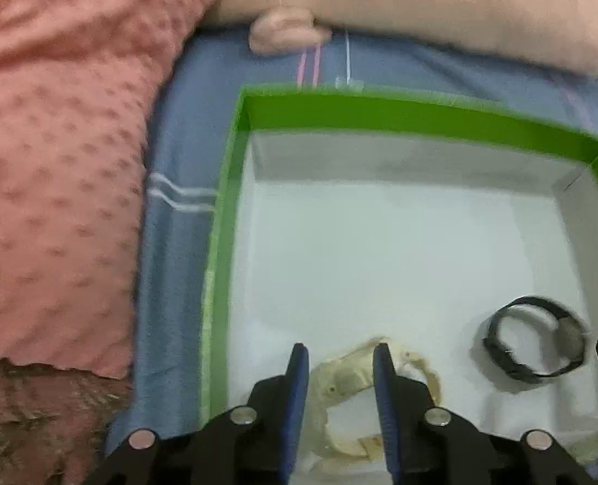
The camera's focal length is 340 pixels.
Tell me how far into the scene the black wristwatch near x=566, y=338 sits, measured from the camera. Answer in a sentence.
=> The z-distance from the camera to the black wristwatch near x=566, y=338 is 0.162 m.
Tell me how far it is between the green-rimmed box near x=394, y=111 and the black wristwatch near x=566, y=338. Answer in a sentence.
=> Between the green-rimmed box near x=394, y=111 and the black wristwatch near x=566, y=338, the distance is 0.185 m.
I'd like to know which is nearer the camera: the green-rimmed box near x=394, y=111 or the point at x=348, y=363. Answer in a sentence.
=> Measured from the camera, the closer of the green-rimmed box near x=394, y=111 and the point at x=348, y=363 is the point at x=348, y=363.
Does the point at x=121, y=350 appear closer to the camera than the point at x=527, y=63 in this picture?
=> Yep
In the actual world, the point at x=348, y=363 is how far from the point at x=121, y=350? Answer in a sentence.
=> The estimated distance from the point at x=121, y=350 to the point at x=348, y=363 is 0.129 m.
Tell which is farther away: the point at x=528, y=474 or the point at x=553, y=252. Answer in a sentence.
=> Of the point at x=528, y=474 and the point at x=553, y=252, the one sitting further away is the point at x=553, y=252.
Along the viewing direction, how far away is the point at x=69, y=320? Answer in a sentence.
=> The estimated depth of the point at x=69, y=320 from the camera is 0.138 m.
